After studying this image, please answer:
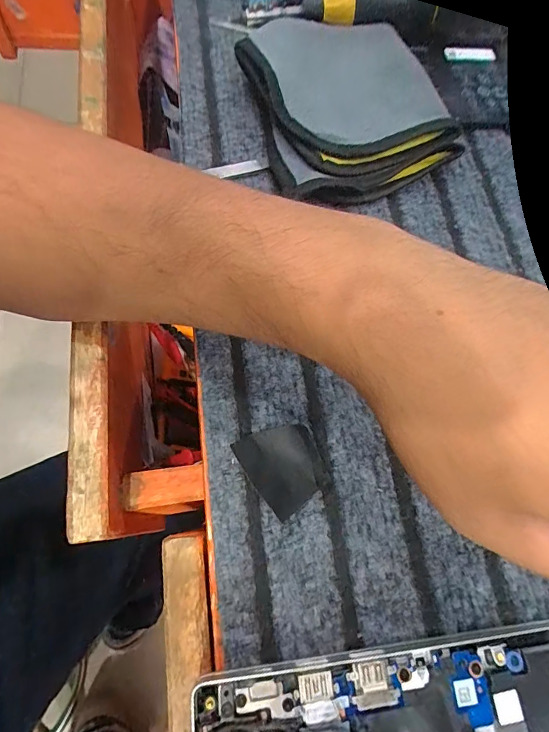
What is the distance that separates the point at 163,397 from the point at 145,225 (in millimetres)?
202

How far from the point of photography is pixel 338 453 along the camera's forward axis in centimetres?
19.7

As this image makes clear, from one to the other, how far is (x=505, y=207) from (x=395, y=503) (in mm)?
208

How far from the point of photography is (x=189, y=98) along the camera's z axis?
0.27m

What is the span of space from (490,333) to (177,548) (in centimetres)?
15.0

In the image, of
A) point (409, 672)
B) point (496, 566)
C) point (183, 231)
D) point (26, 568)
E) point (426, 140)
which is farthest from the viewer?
point (26, 568)

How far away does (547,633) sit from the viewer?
170 millimetres

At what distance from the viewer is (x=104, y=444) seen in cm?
18.7

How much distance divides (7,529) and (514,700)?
41.2cm

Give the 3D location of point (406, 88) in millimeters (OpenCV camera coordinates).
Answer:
(86, -181, 266)

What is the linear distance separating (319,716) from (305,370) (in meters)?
0.14

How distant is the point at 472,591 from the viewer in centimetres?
18.3

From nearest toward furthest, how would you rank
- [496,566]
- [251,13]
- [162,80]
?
[496,566], [251,13], [162,80]

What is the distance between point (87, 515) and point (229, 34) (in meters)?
0.33

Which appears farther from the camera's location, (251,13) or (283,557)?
(251,13)

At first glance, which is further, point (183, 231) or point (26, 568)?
point (26, 568)

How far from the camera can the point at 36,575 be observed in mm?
366

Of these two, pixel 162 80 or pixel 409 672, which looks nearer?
pixel 409 672

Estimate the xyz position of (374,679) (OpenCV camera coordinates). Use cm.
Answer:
(3.8, 11.9, 15.5)

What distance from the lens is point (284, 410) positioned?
7.93 inches

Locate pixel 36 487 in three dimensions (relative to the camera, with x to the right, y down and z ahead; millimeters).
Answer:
(-242, 123, 415)

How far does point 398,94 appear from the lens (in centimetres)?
26.4

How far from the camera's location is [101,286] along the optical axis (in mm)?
156
